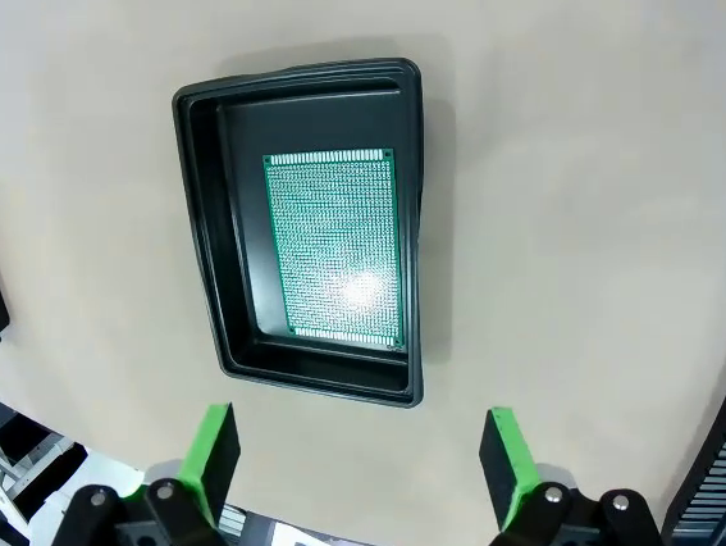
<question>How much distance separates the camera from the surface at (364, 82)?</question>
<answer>21.7 centimeters.</answer>
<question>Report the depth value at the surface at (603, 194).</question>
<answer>21.1 centimeters.</answer>
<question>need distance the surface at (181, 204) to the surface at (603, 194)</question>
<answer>26.3 centimeters.</answer>
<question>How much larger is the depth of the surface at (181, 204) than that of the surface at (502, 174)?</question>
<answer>7.2 centimeters.</answer>
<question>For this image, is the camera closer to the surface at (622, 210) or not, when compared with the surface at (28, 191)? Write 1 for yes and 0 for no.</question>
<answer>1</answer>
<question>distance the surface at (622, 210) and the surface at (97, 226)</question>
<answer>37.4 centimeters.</answer>
